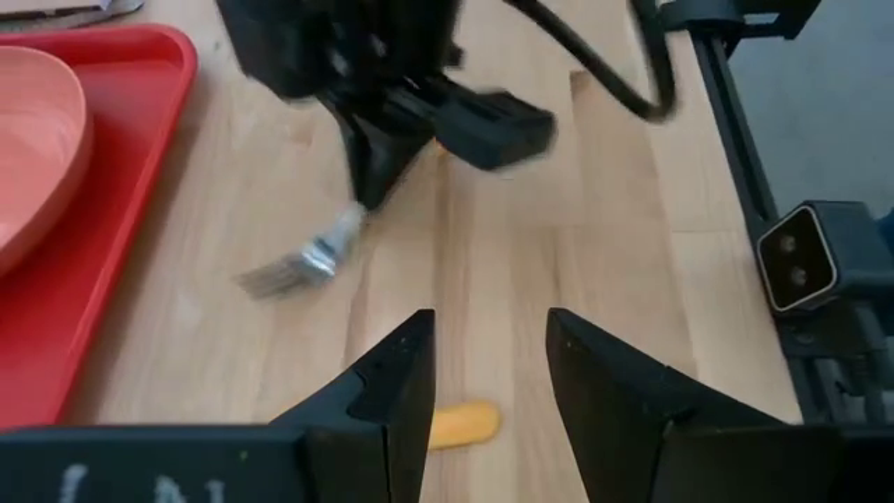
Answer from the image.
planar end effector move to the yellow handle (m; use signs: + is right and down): [-0.002, 0.104]
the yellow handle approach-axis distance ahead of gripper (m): 0.094
